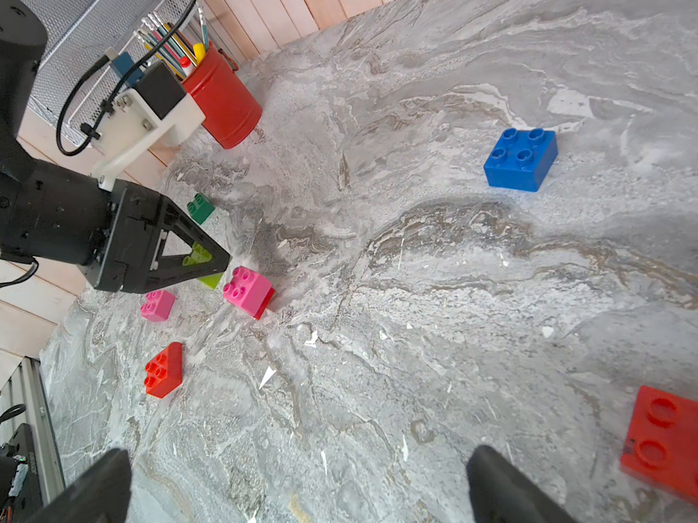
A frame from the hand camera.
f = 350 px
I'm trying to figure out how much farther back pixel (471, 175) is than pixel (608, 430). Any idea? About 0.113 metres.
